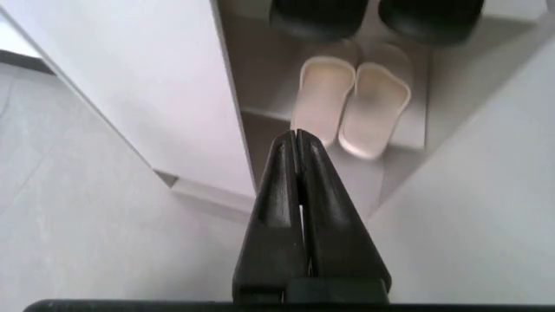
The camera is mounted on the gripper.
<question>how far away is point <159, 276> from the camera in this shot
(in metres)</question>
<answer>0.729 metres</answer>
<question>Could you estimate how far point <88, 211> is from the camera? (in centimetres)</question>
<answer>82.7 centimetres</answer>
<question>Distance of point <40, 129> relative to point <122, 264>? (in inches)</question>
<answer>24.1 inches</answer>
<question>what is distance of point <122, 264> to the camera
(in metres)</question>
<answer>0.749 metres</answer>
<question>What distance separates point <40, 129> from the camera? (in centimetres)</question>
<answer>98.8 centimetres</answer>
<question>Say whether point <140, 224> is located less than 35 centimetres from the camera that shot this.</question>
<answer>nope</answer>
